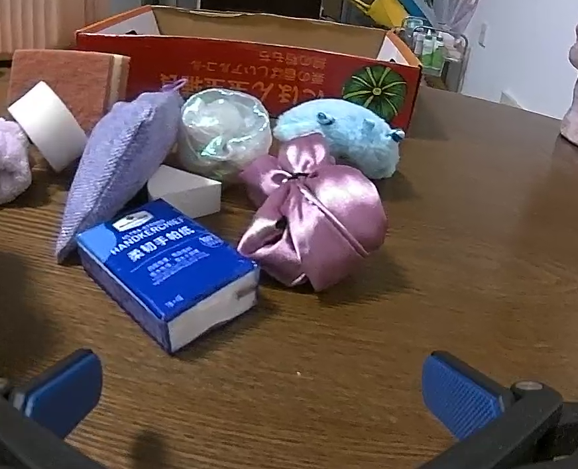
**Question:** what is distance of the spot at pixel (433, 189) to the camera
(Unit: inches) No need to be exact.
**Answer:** 14 inches

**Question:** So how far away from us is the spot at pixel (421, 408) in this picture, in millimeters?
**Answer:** 191 millimeters

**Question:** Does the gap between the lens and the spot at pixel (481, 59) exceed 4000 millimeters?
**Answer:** No

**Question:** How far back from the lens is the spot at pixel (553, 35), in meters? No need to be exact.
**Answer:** 1.11 meters

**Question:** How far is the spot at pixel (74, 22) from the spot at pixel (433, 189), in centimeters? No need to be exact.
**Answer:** 48 centimeters

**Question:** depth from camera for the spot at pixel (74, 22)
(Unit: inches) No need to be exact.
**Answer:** 21 inches

